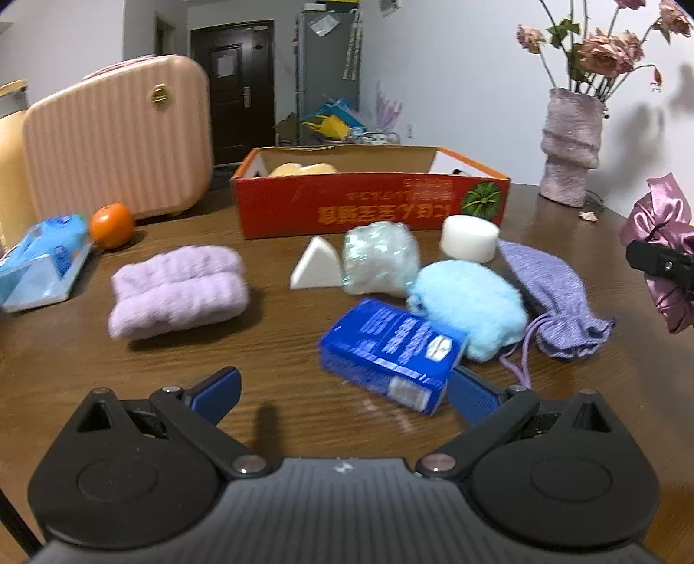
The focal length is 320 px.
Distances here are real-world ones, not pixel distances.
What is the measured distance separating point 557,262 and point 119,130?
20.23 inches

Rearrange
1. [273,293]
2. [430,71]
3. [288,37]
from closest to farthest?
[273,293] < [430,71] < [288,37]

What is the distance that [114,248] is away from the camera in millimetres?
331

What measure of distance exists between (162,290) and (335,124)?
97.00 inches

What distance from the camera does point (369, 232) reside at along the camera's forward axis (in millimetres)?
237

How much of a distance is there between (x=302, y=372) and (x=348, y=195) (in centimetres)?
20.7

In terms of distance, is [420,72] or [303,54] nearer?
[420,72]

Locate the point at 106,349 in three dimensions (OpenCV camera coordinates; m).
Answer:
(-0.180, 0.045, 0.193)

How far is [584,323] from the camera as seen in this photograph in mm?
175

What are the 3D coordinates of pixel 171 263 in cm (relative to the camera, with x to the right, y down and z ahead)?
(-12.0, -1.8, 20.2)

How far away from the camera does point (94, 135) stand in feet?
0.982

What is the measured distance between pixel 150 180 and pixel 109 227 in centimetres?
9.1

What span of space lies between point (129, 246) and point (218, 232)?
0.400 ft

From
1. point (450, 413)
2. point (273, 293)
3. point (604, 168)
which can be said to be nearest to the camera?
point (450, 413)

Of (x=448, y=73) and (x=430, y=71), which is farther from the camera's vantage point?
(x=430, y=71)

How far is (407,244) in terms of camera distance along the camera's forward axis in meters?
0.240

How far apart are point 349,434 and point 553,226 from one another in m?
0.448

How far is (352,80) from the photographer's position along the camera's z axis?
8.157ft

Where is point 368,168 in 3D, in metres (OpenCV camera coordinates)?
(0.041, -0.209, 0.533)

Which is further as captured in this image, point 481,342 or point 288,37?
point 288,37

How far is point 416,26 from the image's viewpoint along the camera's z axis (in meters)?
1.346

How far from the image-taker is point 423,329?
18.5 centimetres

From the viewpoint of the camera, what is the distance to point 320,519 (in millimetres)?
44
